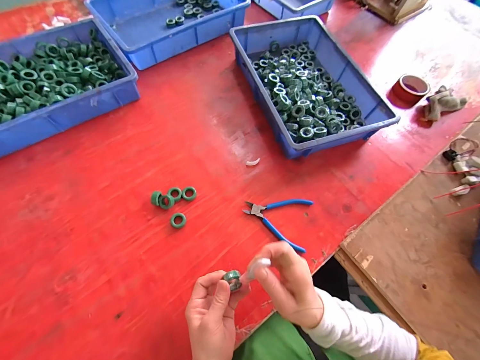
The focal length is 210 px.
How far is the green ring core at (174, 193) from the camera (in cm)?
46.0
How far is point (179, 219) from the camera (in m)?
0.429
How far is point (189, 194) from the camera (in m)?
0.459
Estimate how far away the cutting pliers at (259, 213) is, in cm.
45.6
